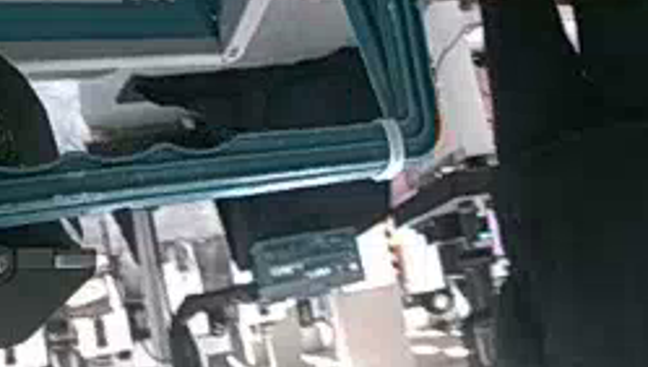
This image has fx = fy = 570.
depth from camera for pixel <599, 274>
0.981 m
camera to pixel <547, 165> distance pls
1.060 m
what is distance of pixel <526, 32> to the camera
1.170 m
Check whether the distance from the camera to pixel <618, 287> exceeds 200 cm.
no
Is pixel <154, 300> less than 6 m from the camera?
yes
